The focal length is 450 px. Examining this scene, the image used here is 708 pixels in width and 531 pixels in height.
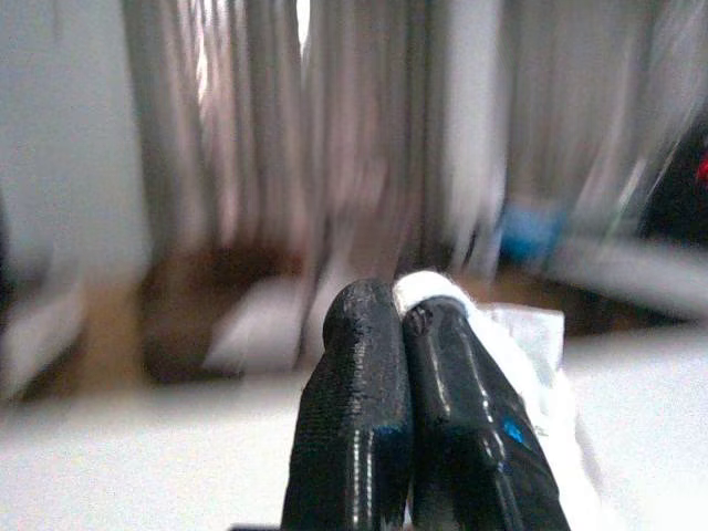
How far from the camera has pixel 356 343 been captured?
0.069 metres

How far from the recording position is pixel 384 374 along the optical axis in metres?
0.066

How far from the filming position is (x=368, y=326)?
73mm

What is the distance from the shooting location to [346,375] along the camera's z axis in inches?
2.49

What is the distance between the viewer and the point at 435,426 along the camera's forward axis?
0.061m

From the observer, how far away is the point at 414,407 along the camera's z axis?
0.063 meters

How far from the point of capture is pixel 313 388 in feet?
0.215

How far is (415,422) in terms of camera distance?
62 mm
